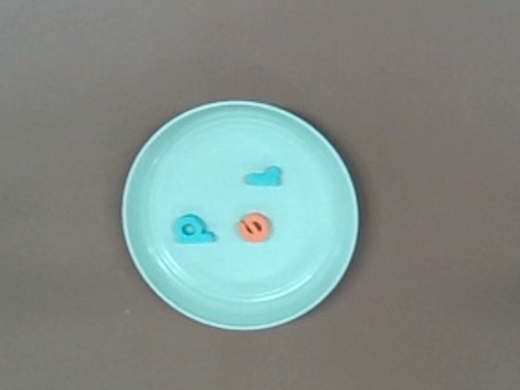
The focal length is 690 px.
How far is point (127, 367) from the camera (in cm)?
64.2
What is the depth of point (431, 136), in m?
0.576
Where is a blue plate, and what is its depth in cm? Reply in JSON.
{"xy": [239, 203], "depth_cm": 59.5}
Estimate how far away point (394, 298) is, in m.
0.606
